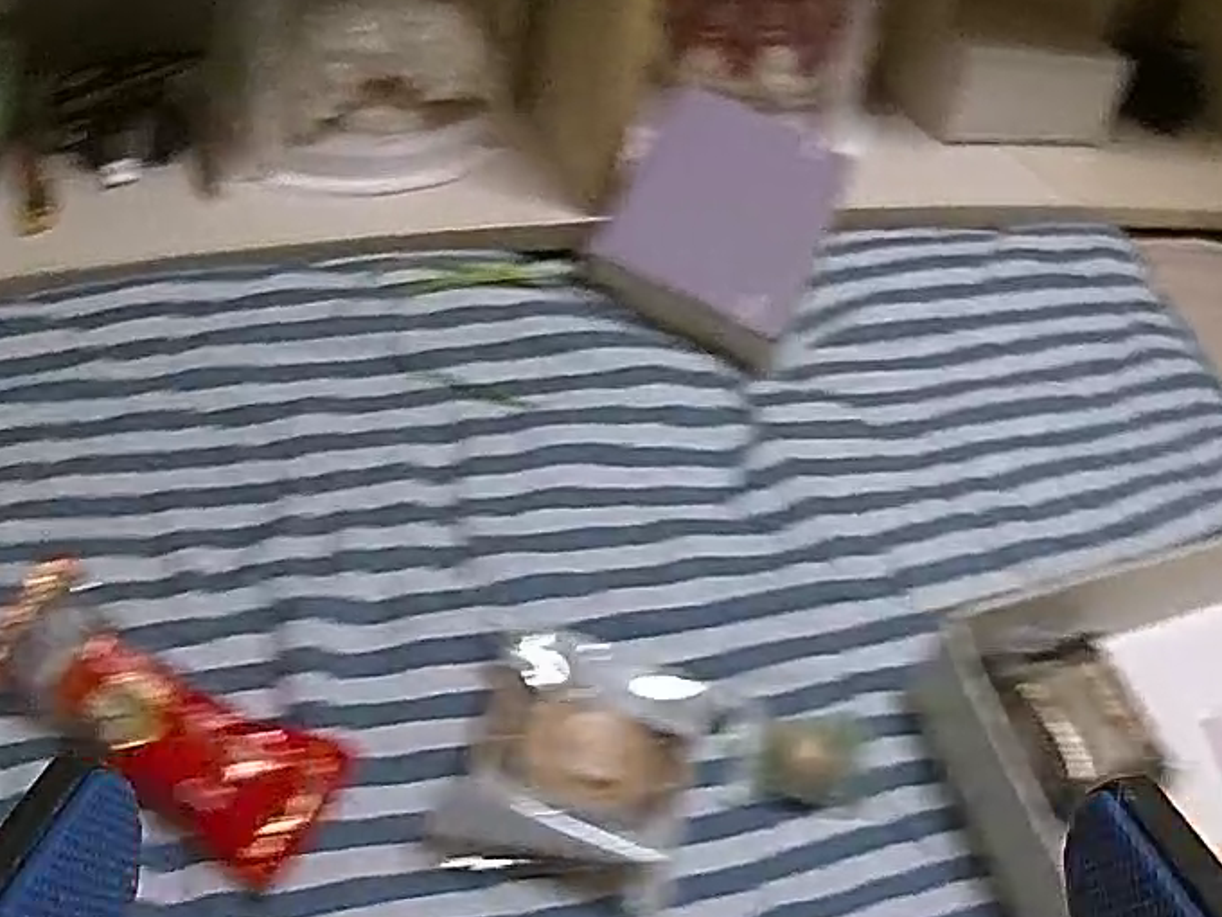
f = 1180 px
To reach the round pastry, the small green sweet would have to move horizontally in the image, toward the left.
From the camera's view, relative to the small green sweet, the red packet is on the left.
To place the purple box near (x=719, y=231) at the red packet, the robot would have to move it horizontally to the left in the image.
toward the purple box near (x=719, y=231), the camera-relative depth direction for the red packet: farther
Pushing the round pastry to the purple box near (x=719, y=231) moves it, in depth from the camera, farther
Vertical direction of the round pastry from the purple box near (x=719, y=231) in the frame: down
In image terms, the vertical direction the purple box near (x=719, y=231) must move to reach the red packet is down.
